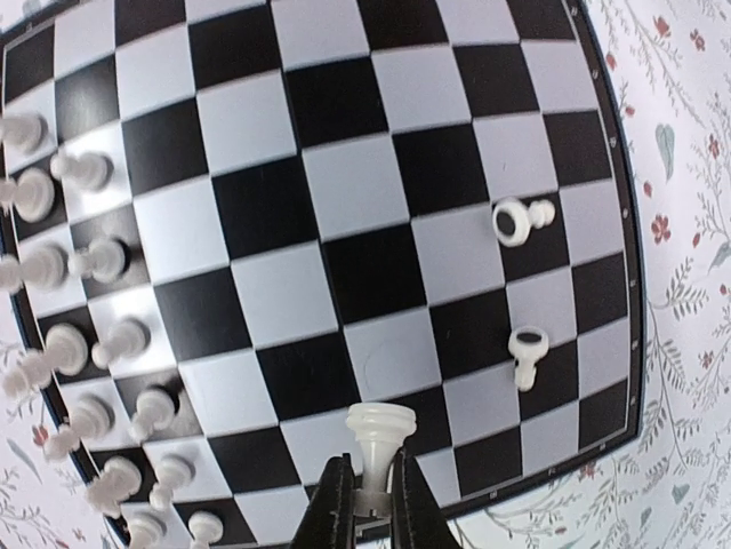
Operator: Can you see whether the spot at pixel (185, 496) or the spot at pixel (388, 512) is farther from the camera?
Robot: the spot at pixel (185, 496)
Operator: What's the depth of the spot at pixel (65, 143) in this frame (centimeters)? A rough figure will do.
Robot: roughly 12 cm
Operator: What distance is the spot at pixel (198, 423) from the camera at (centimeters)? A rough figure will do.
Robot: roughly 14 cm
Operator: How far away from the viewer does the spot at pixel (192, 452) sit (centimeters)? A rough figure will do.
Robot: roughly 14 cm
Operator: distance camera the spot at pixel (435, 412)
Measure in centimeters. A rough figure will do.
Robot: roughly 15 cm
